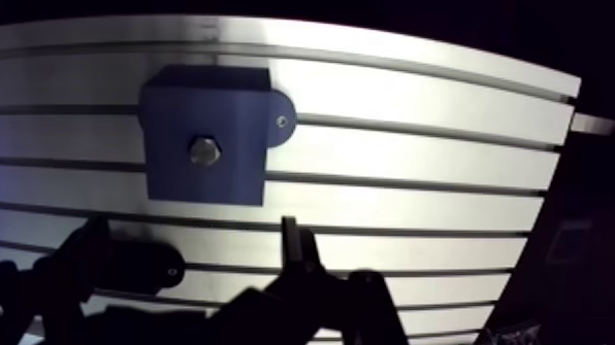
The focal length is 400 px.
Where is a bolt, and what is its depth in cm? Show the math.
Position in the image: (204, 150)
Edges: (190, 151), (220, 151)
Size in the image = 220 − 190 = 30 px
Physical size ≈ 1.7 cm
Depth = focal length × physical size / size in the image = 400 × 1.7 / 30 = 22.7 cm
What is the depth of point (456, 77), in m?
0.282
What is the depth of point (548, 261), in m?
1.628
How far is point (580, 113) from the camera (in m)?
1.230
